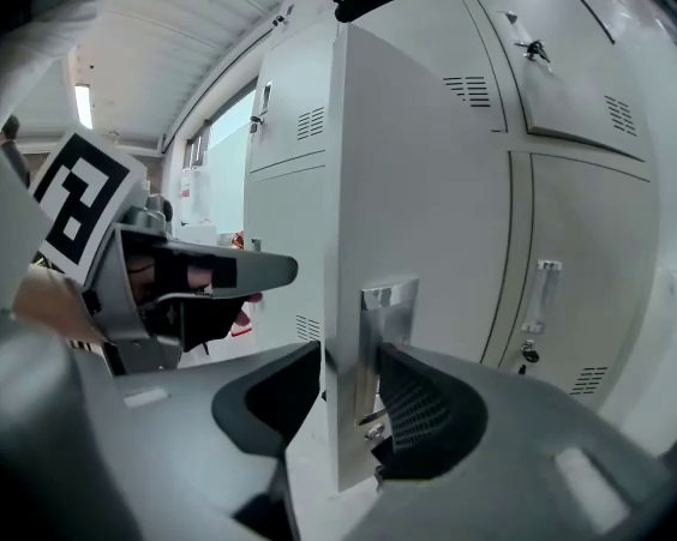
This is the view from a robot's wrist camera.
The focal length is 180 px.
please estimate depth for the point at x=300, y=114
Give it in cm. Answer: roughly 30 centimeters
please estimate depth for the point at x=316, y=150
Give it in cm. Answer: roughly 30 centimeters
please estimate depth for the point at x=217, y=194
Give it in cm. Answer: roughly 196 centimeters
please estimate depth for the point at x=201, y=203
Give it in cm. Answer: roughly 114 centimeters
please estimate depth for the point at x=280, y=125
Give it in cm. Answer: roughly 34 centimeters
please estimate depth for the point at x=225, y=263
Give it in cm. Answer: roughly 10 centimeters
